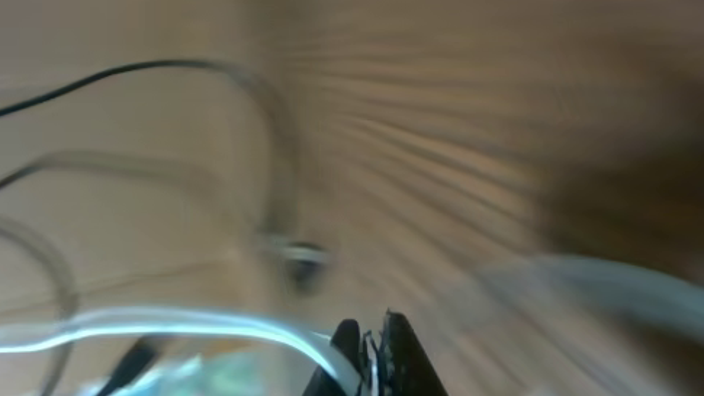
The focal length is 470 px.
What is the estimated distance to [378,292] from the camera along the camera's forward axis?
0.627ft

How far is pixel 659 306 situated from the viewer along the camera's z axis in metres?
0.073

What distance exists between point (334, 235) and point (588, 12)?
17.4 centimetres

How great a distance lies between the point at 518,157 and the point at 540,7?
3.0cm

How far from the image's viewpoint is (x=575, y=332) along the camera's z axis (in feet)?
0.301

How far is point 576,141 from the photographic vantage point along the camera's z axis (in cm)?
8.4

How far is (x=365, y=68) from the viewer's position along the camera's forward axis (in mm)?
169

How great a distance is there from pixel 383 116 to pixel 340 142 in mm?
50

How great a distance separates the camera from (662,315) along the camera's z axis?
0.073 metres

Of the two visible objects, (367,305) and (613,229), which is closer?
(613,229)

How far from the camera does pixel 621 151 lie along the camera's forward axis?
76mm

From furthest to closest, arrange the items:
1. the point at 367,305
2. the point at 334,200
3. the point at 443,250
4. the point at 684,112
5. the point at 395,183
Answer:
the point at 334,200
the point at 367,305
the point at 395,183
the point at 443,250
the point at 684,112

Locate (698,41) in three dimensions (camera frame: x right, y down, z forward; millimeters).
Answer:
(47, -21, 62)

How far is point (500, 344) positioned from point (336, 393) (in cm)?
6.2

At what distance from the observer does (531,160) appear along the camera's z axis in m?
0.096

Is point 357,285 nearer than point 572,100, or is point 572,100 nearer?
point 572,100

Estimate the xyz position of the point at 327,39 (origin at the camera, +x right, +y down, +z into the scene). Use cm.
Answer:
(-1.0, -6.7, 20.0)

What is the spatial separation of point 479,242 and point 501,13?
0.054m

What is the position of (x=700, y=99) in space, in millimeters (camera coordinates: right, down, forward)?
(48, -14, 63)

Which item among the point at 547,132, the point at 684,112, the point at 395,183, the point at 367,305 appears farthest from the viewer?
the point at 367,305

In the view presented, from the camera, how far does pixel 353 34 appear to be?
17.4cm
